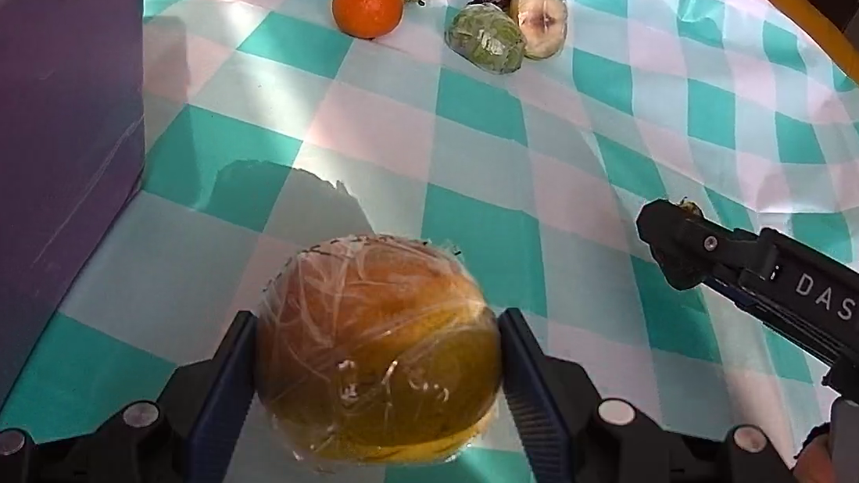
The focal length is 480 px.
width (the yellow fruit at (376, 337)): 5 cm
further back: the bare orange ball-shaped fruit at (367, 5) or the yellow fruit at (376, 337): The bare orange ball-shaped fruit
